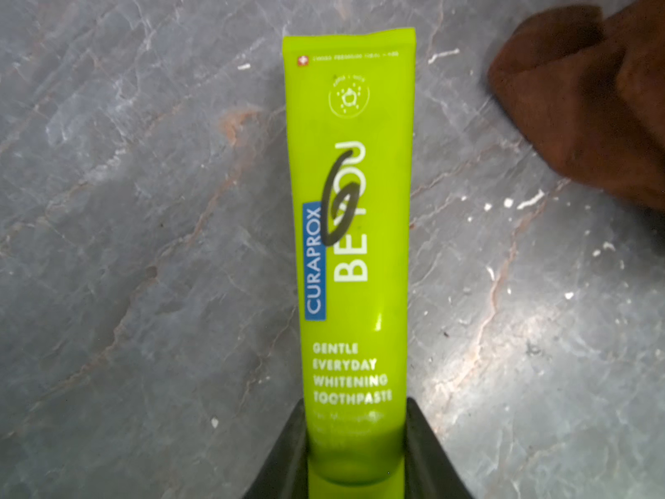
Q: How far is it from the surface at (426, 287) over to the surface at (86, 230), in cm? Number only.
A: 14.8
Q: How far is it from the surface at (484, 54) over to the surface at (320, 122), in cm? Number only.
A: 9.6
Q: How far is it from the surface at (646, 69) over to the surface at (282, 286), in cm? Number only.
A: 16.1
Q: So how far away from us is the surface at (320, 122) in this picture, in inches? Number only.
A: 3.5
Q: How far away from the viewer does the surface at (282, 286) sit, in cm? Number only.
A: 12.1
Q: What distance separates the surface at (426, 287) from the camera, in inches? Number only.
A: 4.6
